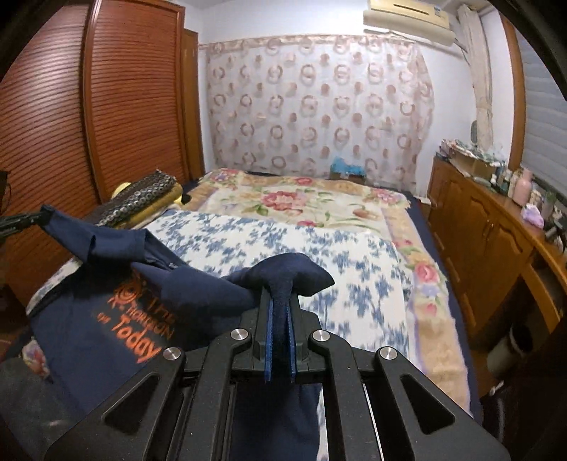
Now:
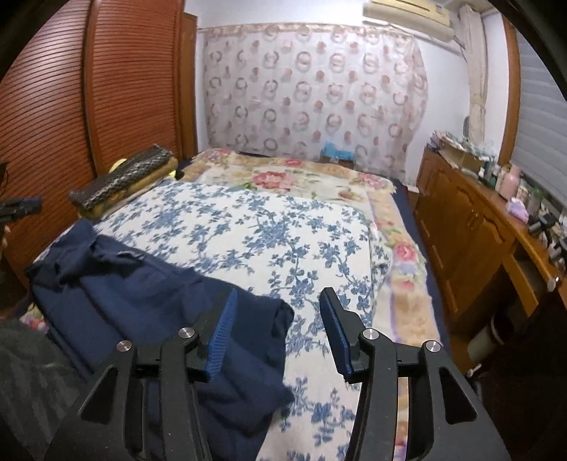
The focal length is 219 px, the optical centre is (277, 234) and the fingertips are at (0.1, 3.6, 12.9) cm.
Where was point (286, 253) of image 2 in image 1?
[312, 302]
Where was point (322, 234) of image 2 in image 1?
[350, 274]
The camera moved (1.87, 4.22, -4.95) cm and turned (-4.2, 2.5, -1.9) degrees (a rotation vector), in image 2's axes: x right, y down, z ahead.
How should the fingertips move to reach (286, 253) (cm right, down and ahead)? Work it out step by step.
Match in image 1: (312, 302)
Lens distortion: too large to triangulate
Estimated depth: about 34.0 cm
Right of the camera = (x - centre x) * depth / focal length = (286 - 277) * 34.0 / 219 = 1.4 cm
Down from the camera = (y - centre y) * depth / focal length = (253 - 234) * 34.0 / 219 = 2.9 cm
Offset = (right, down, depth) - fingertips = (1.4, 2.9, 34.0) - (0.1, 3.6, 12.9) = (1.3, -0.7, 21.1) cm
Between the fingers? no
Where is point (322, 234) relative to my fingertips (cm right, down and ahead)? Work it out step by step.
Match in image 1: (350, 274)
Lens distortion: too large to triangulate
Estimated depth: about 38.3 cm
Right of the camera = (x - centre x) * depth / focal length = (322 - 277) * 38.3 / 219 = 7.9 cm
Down from the camera = (y - centre y) * depth / focal length = (234 - 234) * 38.3 / 219 = 0.0 cm
Offset = (right, down, depth) - fingertips = (7.9, 0.0, 38.3) - (0.1, 3.6, 12.9) = (7.8, -3.6, 25.4) cm
Between the fingers? no
